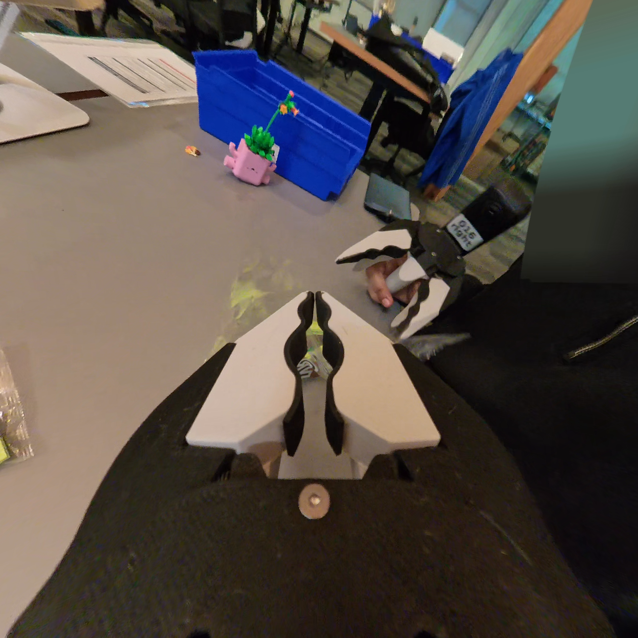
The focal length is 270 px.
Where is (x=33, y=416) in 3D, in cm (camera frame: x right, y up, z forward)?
(-19.9, -6.8, 18.7)

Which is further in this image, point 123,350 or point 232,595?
point 123,350

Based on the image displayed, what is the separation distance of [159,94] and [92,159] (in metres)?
0.267

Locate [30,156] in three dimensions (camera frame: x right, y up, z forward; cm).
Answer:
(-33.4, 18.8, 31.0)

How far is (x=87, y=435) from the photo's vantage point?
0.631 feet

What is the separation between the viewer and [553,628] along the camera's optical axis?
3.7 centimetres

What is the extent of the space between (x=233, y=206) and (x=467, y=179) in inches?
171.54

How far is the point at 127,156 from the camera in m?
0.373

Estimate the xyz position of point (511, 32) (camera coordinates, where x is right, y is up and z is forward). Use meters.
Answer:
(3.192, 4.751, 4.437)

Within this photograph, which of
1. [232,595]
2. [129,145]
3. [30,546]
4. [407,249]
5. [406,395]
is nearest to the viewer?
[232,595]

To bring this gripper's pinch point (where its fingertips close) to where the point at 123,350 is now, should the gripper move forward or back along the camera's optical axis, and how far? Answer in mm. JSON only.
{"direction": "forward", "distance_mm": 81}

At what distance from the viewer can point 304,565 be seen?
0.043m

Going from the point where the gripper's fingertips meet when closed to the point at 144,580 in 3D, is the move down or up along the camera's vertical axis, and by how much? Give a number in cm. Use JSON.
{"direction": "down", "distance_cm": 5.5}

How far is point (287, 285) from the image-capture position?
13.94 inches

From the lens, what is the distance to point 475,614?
0.038 metres

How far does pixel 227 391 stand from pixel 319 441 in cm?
20.4

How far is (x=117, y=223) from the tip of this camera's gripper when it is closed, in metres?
0.290

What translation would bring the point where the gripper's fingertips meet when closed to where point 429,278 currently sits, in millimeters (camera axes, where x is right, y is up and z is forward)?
(128, 33, 159)

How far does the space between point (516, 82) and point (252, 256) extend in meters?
2.816

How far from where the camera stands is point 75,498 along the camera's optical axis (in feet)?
0.568

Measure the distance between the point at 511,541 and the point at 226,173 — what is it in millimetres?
520

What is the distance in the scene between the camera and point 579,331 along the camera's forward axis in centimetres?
23.5

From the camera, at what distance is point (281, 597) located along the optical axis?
40 mm

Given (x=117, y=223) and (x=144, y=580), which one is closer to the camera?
(x=144, y=580)

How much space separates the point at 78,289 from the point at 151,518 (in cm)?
28.4

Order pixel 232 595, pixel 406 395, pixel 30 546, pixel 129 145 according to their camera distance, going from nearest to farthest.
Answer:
pixel 232 595
pixel 406 395
pixel 30 546
pixel 129 145

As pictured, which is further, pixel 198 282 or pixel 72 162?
pixel 72 162
